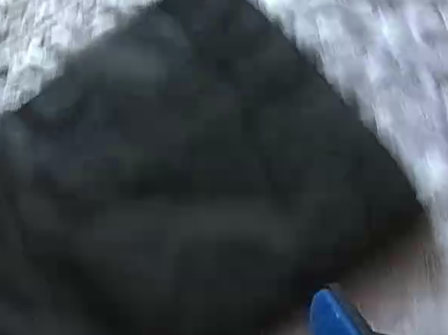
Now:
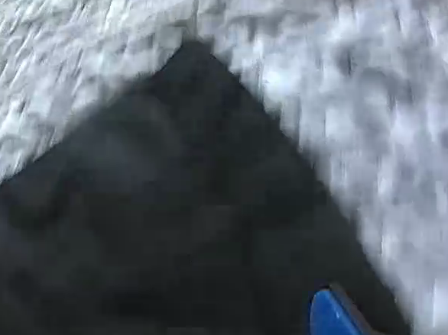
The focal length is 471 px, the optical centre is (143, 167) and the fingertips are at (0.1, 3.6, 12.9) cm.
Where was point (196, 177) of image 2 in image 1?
[204, 73]
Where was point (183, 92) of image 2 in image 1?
[191, 6]
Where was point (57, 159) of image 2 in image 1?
[76, 76]
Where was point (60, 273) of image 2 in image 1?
[79, 168]
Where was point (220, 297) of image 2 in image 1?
[230, 167]
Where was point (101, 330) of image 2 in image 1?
[117, 212]
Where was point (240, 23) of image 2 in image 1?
out of view
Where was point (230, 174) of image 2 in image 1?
[235, 68]
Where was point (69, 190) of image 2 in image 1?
[87, 98]
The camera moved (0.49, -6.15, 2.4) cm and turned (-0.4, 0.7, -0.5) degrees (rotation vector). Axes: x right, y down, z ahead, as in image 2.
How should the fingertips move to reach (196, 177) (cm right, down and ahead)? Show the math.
In image 1: (204, 73)
Lens distortion: small
Corrected for the turn = (204, 73) rotated by (0.4, -0.7, 0.5) degrees = (199, 70)
Parallax in y = 70 - 177 = -107 px
Pixels from centre = 70 - 167 = -97 px
Depth = (focal length * move down - pixels from centre * move ahead) / parallax = (471 * (-6.15) - (-97) * 2.4) / (-107) = (-2896.65 - (-232.8)) / (-107) = -2663.85 / (-107) = 24.9 cm
Right of the camera = (x - centre x) * depth / focal length = (196 - 143) * 24.9 / 471 = 2.8 cm
Down from the camera = (y - centre y) * depth / focal length = (177 - 167) * 24.9 / 471 = 0.5 cm
Offset = (right, down, depth) - fingertips = (2.8, 0.5, 24.9) - (0.1, 3.6, 12.9) = (2.7, -3.1, 12.0) cm
Is that point where the fingertips would close? no
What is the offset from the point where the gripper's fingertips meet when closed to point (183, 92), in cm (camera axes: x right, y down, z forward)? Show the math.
In image 1: (191, 6)
Lens distortion: too large to triangulate
Estimated depth ~ 27.7 cm
Right of the camera = (x - centre x) * depth / focal length = (183 - 143) * 27.7 / 471 = 2.4 cm
Down from the camera = (y - centre y) * depth / focal length = (92 - 167) * 27.7 / 471 = -4.4 cm
Offset = (right, down, depth) - fingertips = (2.4, -4.4, 27.7) - (0.1, 3.6, 12.9) = (2.3, -8.0, 14.8) cm
Is that point where the fingertips would close? no
